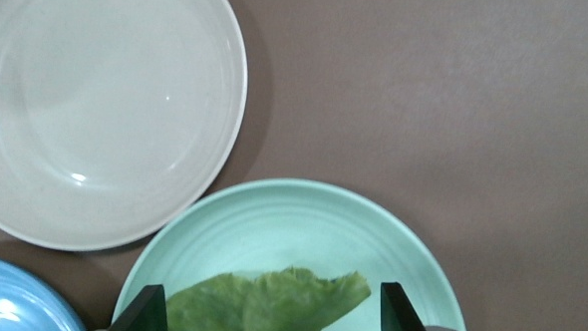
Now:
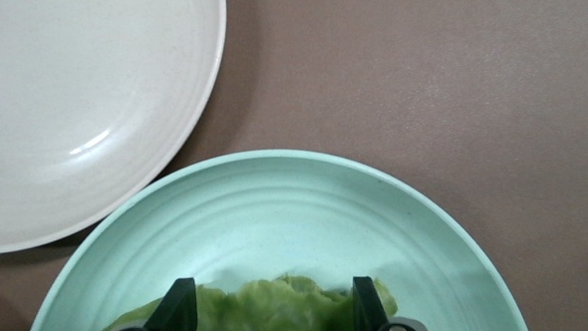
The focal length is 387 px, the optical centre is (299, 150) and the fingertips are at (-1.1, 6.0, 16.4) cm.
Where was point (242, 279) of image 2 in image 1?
[260, 268]
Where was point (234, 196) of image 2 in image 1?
[254, 210]
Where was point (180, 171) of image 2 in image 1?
[216, 195]
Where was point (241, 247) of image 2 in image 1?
[259, 246]
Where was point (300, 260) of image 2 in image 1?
[302, 256]
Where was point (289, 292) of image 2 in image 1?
[293, 280]
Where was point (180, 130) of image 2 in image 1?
[216, 159]
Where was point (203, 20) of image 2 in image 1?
[229, 73]
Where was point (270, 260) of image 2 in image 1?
[280, 255]
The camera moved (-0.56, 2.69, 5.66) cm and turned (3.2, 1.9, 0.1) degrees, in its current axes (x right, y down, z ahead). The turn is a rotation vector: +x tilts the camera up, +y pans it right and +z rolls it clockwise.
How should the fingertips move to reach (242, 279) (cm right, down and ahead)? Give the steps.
Same point in image 1: (260, 268)
Lens distortion: small
Corrected for the turn = (260, 268) rotated by (-3.2, -1.9, -0.1) degrees = (246, 293)
Parallax in y = 293 - 279 = 14 px
Pixels from centre = 293 - 150 = 143 px
Depth = (focal length * move down - pixels from centre * move ahead) / parallax = (387 * 2.69 - 143 * 5.66) / 14 = (1041.03 - 809.38) / 14 = 231.65 / 14 = 16.5 cm
Right of the camera = (x - centre x) * depth / focal length = (242 - 299) * 16.5 / 387 = -2.4 cm
Down from the camera = (y - centre y) * depth / focal length = (279 - 150) * 16.5 / 387 = 5.5 cm
From the fingertips = (right, down, depth) - fingertips = (-2.4, 5.5, 16.5) - (-1.1, 6.0, 16.4) = (-1.3, -0.5, 0.1) cm
If I closed now, would that point be between the fingertips? yes
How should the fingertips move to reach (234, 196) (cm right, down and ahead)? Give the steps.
Same point in image 1: (254, 210)
Lens distortion: small
Corrected for the turn = (254, 210) rotated by (-3.2, -1.9, -0.1) degrees = (241, 233)
Parallax in y = 233 - 196 = 37 px
Pixels from centre = 233 - 150 = 83 px
Depth = (focal length * move down - pixels from centre * move ahead) / parallax = (387 * 2.69 - 83 * 5.66) / 37 = (1041.03 - 469.78) / 37 = 571.25 / 37 = 15.4 cm
Right of the camera = (x - centre x) * depth / focal length = (234 - 299) * 15.4 / 387 = -2.6 cm
Down from the camera = (y - centre y) * depth / focal length = (196 - 150) * 15.4 / 387 = 1.8 cm
From the fingertips = (right, down, depth) - fingertips = (-2.6, 1.8, 15.4) - (-1.1, 6.0, 16.4) = (-1.5, -4.2, -1.0) cm
If I closed now, would that point be between the fingertips? no
